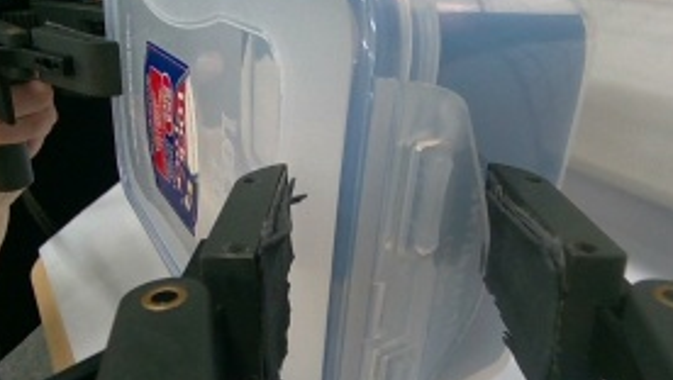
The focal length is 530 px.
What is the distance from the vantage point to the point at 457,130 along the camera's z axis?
0.305 feet

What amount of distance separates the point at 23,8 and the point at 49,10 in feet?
0.050

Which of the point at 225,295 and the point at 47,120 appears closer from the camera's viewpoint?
the point at 225,295

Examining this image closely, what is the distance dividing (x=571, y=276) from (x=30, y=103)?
280mm

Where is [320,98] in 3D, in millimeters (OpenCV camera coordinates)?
(-3, -18, 101)

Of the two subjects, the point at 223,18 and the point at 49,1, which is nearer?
the point at 223,18

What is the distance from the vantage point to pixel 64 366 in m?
0.409

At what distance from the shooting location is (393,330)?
107 millimetres

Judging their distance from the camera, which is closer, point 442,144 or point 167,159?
point 442,144

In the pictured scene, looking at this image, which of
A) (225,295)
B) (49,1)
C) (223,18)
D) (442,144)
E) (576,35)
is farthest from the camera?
(49,1)

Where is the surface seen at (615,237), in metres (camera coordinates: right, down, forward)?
(0.143, 0.024, 0.270)

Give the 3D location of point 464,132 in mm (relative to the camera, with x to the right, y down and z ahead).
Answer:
(23, -10, 94)

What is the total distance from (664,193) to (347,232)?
9.22 inches

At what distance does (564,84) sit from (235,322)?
89 mm

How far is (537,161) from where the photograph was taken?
0.416 feet

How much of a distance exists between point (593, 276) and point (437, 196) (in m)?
0.032

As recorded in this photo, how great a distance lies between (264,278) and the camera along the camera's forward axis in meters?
0.073

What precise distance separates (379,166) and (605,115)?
10.52 inches

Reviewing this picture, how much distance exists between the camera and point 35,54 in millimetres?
217

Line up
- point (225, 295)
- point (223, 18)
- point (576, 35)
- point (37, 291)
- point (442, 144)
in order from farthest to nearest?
point (37, 291) → point (223, 18) → point (576, 35) → point (442, 144) → point (225, 295)

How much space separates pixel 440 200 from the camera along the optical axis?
0.097 m

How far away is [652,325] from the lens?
6.2 cm

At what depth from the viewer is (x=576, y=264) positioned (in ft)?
0.230
